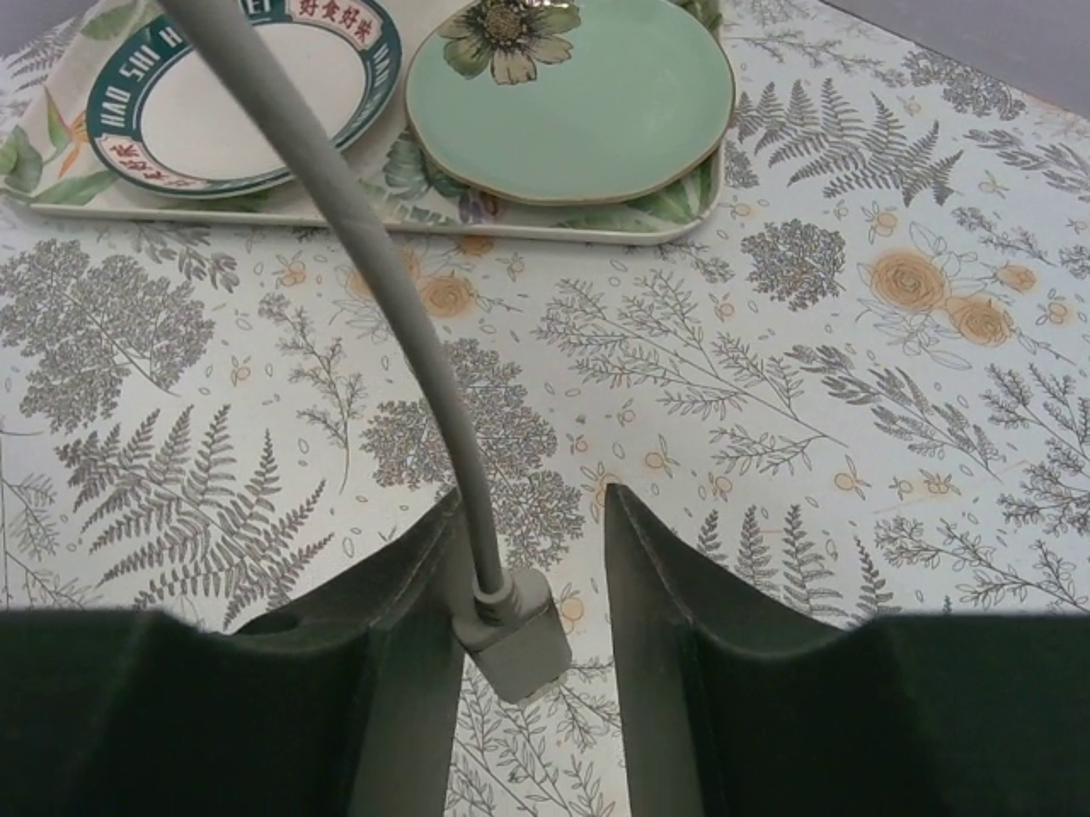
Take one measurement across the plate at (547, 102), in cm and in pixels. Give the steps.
True size ≈ 19.3 cm
Edges: (407, 102), (733, 102)
Apparent size = 733 - 407 = 326 px
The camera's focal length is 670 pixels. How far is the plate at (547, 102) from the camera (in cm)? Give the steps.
Distance = focal length × true size / apparent size = 670 × 19.3 / 326 = 39.7 cm
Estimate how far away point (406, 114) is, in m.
0.39
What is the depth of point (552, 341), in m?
0.35
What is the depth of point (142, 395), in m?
0.35
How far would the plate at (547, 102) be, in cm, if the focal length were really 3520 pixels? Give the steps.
Distance = focal length × true size / apparent size = 3520 × 19.3 / 326 = 208.4 cm
